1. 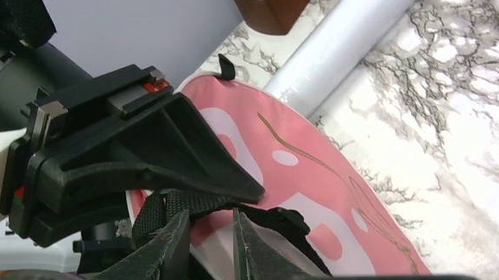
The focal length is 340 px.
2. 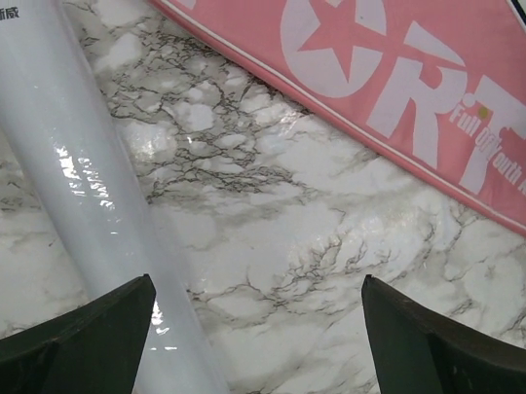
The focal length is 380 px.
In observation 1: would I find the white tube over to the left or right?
Right
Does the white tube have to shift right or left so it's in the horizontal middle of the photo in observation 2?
Right
